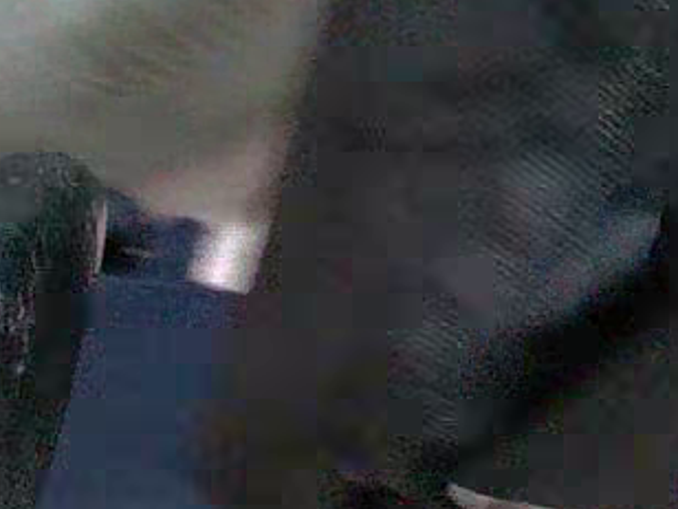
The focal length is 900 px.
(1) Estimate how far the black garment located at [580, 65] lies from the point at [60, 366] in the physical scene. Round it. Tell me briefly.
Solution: Approximately 6 cm.
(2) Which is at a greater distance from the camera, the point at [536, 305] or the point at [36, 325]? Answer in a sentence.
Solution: I think the point at [536, 305].
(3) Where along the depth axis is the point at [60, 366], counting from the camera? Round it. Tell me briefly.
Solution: 9 cm.
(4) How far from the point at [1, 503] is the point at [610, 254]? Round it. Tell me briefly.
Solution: Just about 7 cm.
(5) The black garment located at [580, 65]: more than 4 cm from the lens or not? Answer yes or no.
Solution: Yes
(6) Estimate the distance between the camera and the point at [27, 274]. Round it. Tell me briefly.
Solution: Roughly 8 cm.
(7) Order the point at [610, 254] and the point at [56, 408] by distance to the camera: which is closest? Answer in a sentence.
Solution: The point at [56, 408] sits closer.
